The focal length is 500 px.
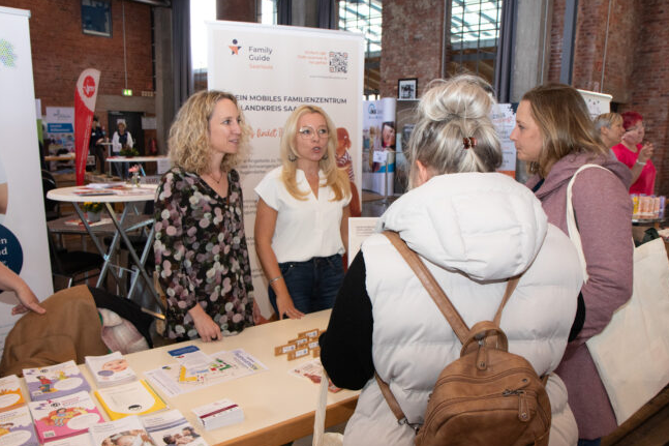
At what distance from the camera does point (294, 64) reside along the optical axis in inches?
128

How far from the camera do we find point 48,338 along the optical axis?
1.60m

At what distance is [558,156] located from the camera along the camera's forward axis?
143 centimetres

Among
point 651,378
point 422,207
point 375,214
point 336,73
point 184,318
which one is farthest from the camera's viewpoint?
point 375,214

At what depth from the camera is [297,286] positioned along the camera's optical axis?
226cm

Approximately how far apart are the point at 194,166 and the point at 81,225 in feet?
9.06

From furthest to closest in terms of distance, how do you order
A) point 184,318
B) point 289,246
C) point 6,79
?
point 6,79, point 289,246, point 184,318

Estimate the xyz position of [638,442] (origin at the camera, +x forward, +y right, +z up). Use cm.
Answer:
(248, 153, -110)

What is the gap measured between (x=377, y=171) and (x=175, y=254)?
8639 millimetres

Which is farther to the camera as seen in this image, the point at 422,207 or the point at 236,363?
the point at 236,363

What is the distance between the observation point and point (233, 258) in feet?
6.41

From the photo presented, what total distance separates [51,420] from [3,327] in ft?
7.37

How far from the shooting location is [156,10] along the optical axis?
14.3m

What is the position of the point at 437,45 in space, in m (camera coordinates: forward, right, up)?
(10.11, 2.09, 3.60)

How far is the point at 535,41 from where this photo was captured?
8.26 metres

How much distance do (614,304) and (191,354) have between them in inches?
48.4

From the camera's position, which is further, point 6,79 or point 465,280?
point 6,79

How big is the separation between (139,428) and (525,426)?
0.84 metres

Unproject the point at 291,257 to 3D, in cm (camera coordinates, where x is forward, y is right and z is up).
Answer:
(227, -20, -16)

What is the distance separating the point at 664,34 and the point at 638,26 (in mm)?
504

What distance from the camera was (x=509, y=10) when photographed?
8.43 m

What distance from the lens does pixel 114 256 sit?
185 inches

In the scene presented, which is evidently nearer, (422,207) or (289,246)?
(422,207)
